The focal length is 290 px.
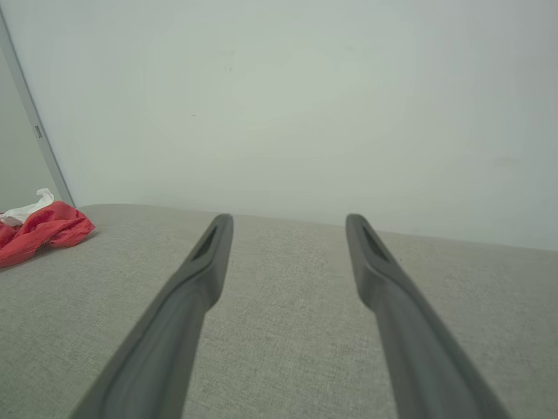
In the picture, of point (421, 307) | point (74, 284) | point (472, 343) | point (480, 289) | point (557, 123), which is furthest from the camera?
point (557, 123)

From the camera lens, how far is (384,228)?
0.623 meters

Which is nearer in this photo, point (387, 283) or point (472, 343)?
point (387, 283)

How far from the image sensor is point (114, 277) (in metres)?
0.367

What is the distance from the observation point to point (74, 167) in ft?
3.121

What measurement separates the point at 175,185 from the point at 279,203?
0.319 m

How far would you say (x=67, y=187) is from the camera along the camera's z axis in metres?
1.014

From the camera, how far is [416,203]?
576 mm

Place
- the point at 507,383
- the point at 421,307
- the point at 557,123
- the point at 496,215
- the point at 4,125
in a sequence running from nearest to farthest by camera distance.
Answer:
the point at 421,307
the point at 507,383
the point at 557,123
the point at 496,215
the point at 4,125

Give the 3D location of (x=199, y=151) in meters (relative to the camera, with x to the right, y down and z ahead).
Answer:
(-0.201, -0.149, 0.727)

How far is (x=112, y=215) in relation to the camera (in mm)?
585

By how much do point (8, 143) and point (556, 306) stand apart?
126.0 cm

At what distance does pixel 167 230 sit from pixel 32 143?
767 mm

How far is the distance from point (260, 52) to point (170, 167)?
39.5 cm

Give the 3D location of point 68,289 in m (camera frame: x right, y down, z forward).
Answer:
(-0.261, 0.099, 0.353)

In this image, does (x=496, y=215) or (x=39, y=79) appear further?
(x=39, y=79)

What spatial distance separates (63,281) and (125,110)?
1.812 feet

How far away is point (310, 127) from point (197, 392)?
1.655 ft

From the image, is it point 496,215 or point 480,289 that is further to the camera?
point 496,215

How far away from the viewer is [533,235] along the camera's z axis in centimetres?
51.6

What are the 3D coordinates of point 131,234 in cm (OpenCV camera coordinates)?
(-24.6, 4.1, 47.9)

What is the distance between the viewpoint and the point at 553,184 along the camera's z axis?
0.471 meters

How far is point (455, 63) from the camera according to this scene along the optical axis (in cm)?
45.7
